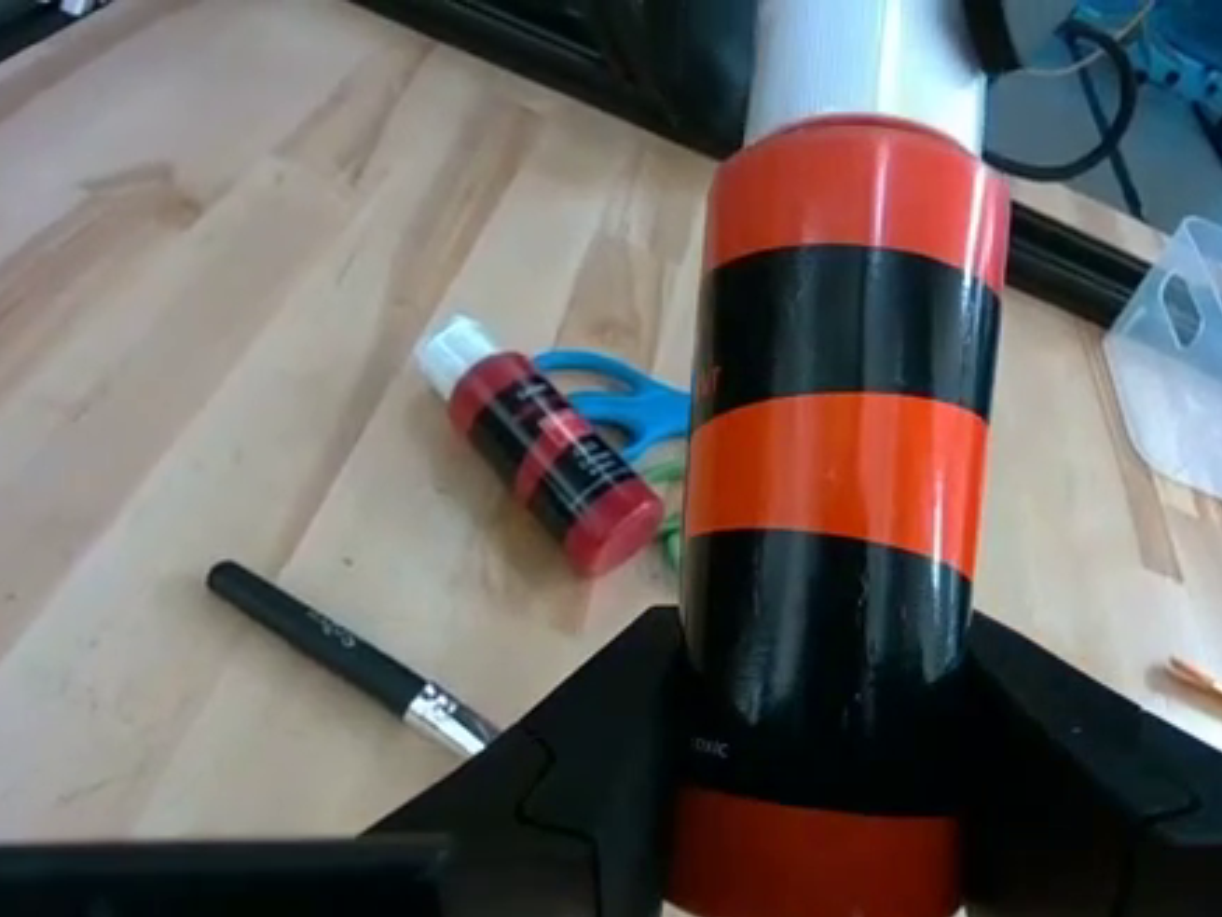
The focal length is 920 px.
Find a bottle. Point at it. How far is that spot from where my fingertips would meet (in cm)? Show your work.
Where the fingertips would meet: at (820, 651), depth ≈ 10.9 cm
Bottle: at (563, 471), depth ≈ 28.4 cm
Ahead = object depth - fingertip depth = 28.4 - 10.9 = 17.5 cm
Right of the fingertips ≈ -6.3 cm
Down from the fingertips ≈ -2.6 cm
Distance = sqrt(ahead^2 + right^2 + down^2) = sqrt(17.5^2 + (-6.3)^2 + (-2.6)^2) = 18.8 cm
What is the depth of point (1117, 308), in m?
0.55
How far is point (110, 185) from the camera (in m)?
0.33
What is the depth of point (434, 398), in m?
0.32
